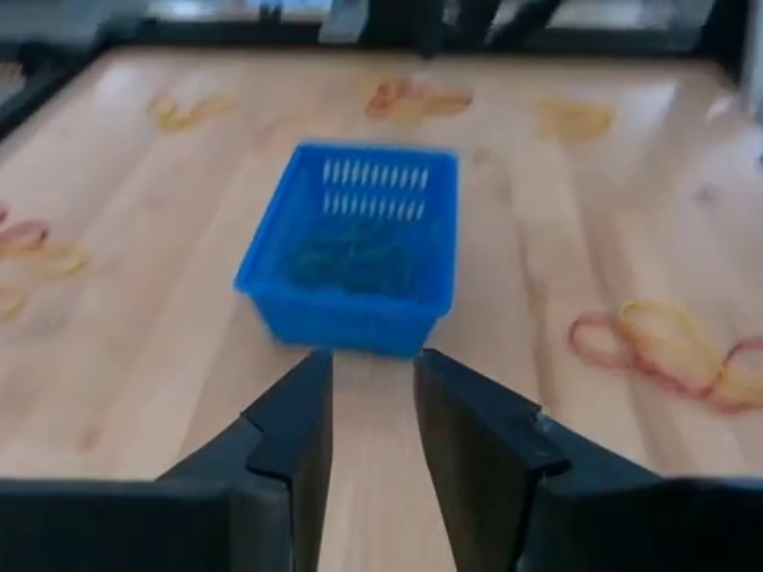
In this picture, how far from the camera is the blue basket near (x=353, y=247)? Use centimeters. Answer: Approximately 35.4 centimeters
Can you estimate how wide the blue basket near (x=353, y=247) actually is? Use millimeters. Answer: Approximately 112 millimeters
